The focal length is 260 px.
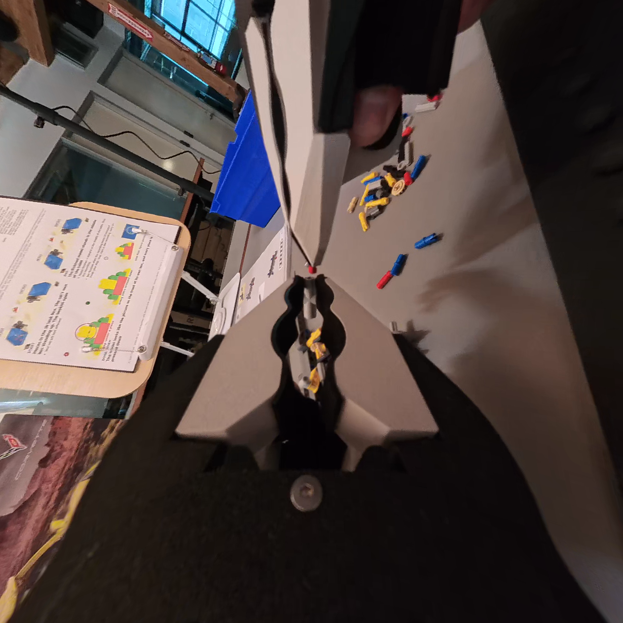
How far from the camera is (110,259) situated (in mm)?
469

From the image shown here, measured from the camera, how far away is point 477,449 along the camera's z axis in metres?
0.061

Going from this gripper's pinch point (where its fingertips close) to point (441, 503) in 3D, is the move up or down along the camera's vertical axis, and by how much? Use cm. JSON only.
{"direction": "down", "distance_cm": 5.0}

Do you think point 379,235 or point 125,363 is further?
point 125,363

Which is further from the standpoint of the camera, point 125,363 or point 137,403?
point 137,403

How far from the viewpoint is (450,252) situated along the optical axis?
16.1 centimetres

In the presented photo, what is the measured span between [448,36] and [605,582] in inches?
7.06

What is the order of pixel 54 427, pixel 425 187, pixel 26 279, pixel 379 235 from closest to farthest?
pixel 425 187, pixel 379 235, pixel 54 427, pixel 26 279

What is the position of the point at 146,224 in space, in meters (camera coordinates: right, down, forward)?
(-0.319, -0.169, 0.506)

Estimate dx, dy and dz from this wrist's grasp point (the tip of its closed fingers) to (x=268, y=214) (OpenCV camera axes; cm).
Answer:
(-8.1, -16.8, 33.7)

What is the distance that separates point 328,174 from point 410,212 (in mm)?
120

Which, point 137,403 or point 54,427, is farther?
point 137,403

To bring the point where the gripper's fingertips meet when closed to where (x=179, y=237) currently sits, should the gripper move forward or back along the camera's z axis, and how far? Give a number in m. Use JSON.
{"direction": "forward", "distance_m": 0.359}

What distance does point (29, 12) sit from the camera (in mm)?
3080

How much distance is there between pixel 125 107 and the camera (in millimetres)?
4017

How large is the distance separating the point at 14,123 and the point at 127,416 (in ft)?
14.013

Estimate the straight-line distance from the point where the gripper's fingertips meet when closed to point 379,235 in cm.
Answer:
10.3

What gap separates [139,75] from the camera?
4.380 m

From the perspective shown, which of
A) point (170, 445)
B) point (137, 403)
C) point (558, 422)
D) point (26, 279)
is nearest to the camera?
point (170, 445)

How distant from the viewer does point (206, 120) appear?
4893mm

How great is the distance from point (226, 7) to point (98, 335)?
6.721 metres

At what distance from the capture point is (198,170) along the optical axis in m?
1.974

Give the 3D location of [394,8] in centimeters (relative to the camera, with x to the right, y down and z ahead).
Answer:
(2.5, -9.0, 7.8)

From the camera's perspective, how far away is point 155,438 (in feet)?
0.205

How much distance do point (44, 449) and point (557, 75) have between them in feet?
1.953

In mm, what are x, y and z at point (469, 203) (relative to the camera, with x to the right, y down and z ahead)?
(96, -65, 159)

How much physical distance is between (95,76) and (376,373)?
6103mm
